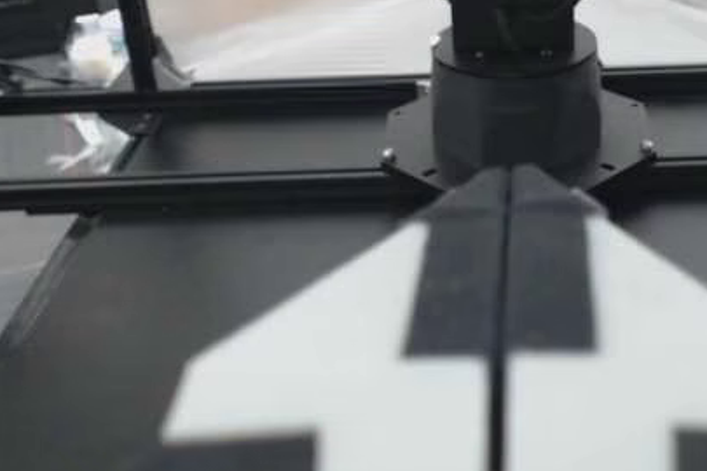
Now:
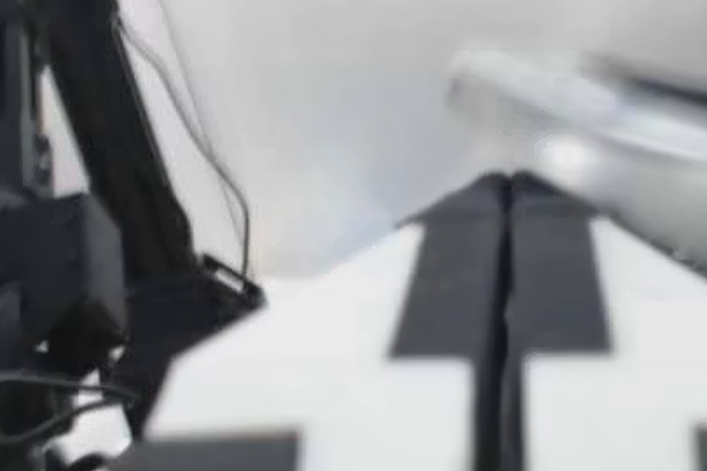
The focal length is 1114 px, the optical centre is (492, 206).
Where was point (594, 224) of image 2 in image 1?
on the gripper
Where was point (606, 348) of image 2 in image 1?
on the gripper
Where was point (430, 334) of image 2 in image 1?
on the gripper
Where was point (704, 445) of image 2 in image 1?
on the gripper
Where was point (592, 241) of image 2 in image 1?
on the gripper
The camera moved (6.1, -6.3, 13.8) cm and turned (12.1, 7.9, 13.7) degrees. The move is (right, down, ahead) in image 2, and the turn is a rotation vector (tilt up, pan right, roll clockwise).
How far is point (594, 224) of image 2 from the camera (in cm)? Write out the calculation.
Same point in image 1: it moves with the camera, so can't triangulate
Depth by eye: about 9.7 cm
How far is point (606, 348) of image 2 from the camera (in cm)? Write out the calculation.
Same point in image 1: it moves with the camera, so can't triangulate
Depth by eye: about 7.5 cm
